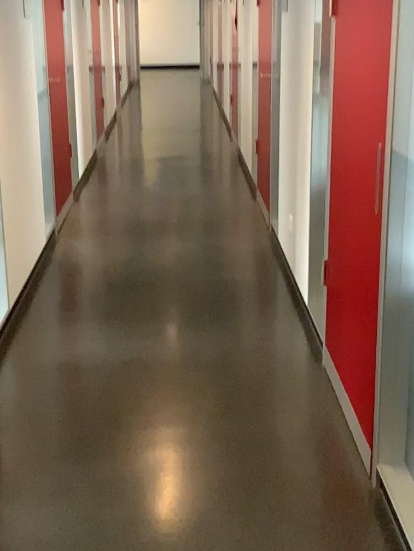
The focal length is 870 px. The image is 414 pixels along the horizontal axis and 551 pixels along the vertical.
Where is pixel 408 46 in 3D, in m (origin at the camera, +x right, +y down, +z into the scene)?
(0.61, -0.69, 2.62)

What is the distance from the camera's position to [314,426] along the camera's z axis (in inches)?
132

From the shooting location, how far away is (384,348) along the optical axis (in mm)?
2860

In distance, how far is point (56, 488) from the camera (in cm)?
295

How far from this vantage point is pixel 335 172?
3223 mm

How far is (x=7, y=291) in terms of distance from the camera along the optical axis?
439cm

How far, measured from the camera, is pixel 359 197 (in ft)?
10.0

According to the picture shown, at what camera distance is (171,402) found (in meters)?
3.56

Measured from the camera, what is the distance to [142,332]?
4.27 m

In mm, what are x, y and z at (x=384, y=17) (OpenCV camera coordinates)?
(559, -814, 2728)

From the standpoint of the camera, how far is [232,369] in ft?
12.6
